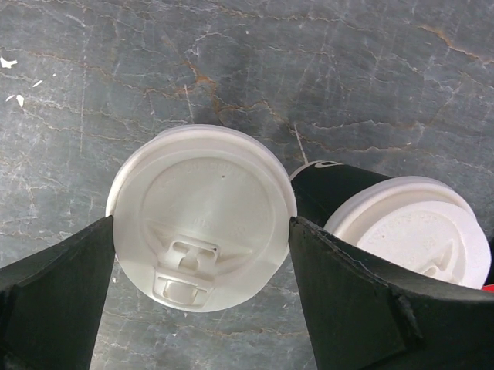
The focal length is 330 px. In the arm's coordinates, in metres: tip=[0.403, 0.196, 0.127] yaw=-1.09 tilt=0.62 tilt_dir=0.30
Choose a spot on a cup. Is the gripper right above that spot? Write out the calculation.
Cup: at (403, 216)
Where the gripper would land: (201, 223)
Gap right in the image: about 0.097 m
Gap up in the image: about 0.000 m
Image right, in the arm's axes = (cos(yaw), sin(yaw)) = (cos(-1.09), sin(-1.09)) = (0.462, -0.887)
Image up, in the arm's axes = (-sin(yaw), cos(yaw)) = (0.887, 0.462)
Move = gap right * image right + gap up * image up = 0.097 * (0.462, -0.887) + 0.000 * (0.887, 0.462) = (0.045, -0.086) m
Goal = tip + move = (0.403, 0.196) + (0.045, -0.086) = (0.448, 0.110) m
Length of the move = sqrt(0.045^2 + (-0.086)^2) = 0.097 m
Lined up (within 0.02 m)? 0.097 >= 0.02, so no
